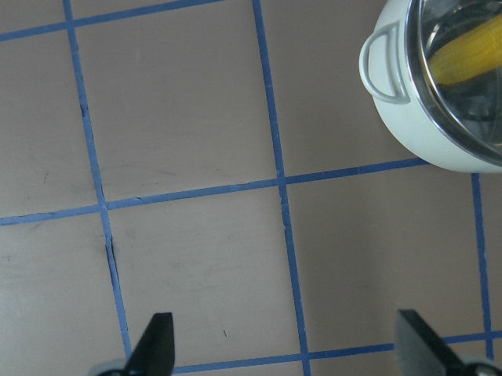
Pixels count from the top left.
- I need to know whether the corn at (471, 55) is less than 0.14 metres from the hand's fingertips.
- Nope
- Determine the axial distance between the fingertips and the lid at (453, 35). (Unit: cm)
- 23.8 centimetres along the approach axis.
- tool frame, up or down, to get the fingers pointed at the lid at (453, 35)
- To aim directly at the lid at (453, 35), the end effector must shift, in its own frame, up.
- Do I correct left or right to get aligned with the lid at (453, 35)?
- From what I can see, right.
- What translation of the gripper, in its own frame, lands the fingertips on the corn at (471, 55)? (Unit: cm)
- Move the gripper 20.3 centimetres to the right, 16.8 centimetres up and 21.3 centimetres forward.
